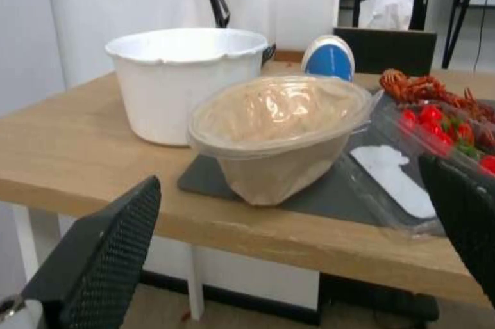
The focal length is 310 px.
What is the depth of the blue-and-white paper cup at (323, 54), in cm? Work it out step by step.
Real size ~ 7.9 cm
Edges: (306, 51), (354, 60)
Size in pixels = sqrt((354 - 306)**2 + (60 - 51)**2) = 49 px
Distance = focal length * real size / size in pixels = 310 * 7.9 / 49 = 50.0 cm
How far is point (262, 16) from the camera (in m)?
0.871
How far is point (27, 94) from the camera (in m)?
0.928
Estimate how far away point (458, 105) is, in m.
0.471
